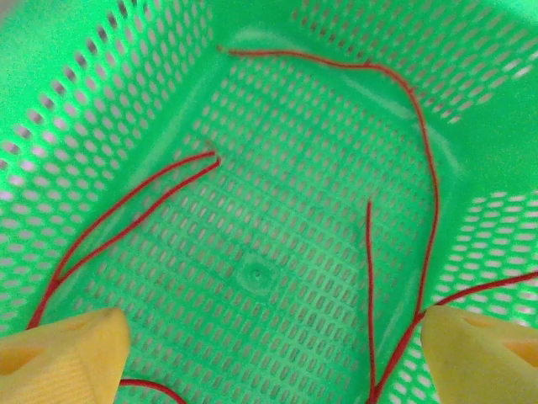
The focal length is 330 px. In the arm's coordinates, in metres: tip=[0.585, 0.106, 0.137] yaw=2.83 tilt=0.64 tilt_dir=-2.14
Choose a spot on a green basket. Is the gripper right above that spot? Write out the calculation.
Green basket: at (238, 285)
Spot straight below the gripper: (240, 289)
Gap right in the image ~ -0.002 m
Gap up in the image ~ 0.003 m
Image right, in the arm's axes = (cos(yaw), sin(yaw)) = (cos(2.83), sin(2.83)) = (-0.952, 0.307)
Image up, in the arm's axes = (-sin(yaw), cos(yaw)) = (-0.307, -0.952)
Move = gap right * image right + gap up * image up = -0.002 * (-0.952, 0.307) + 0.003 * (-0.307, -0.952) = (0.001, -0.003) m
Target = tip + move = (0.585, 0.106) + (0.001, -0.003) = (0.586, 0.103) m
Distance to move = sqrt(0.001**2 + (-0.003)**2) = 0.003 m
Lined up (within 0.02 m)? 0.003 < 0.02, so yes
